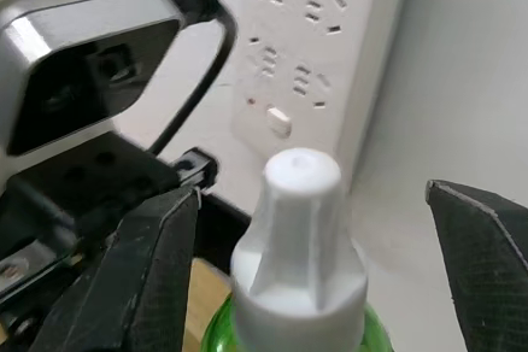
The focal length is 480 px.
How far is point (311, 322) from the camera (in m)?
0.088
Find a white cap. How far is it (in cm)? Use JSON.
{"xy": [300, 281], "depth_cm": 8.9}
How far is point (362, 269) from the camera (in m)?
0.093
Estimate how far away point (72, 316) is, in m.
0.064
